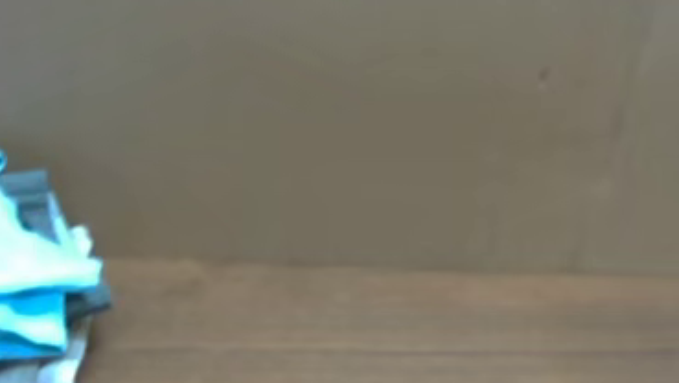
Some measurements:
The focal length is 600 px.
> How far off is the spot at pixel (481, 186) from whoever took this picture? Roughly is fine.
Roughly 64 cm
> How far is the spot at pixel (481, 13) from me, looking through this camera? Roughly is fine.
Roughly 57 cm
> what depth is the spot at pixel (208, 247) at
Roughly is fine.
Roughly 64 cm
> How far does the spot at pixel (208, 247) sit from the spot at pixel (370, 288)? Roughly is fine.
Roughly 18 cm
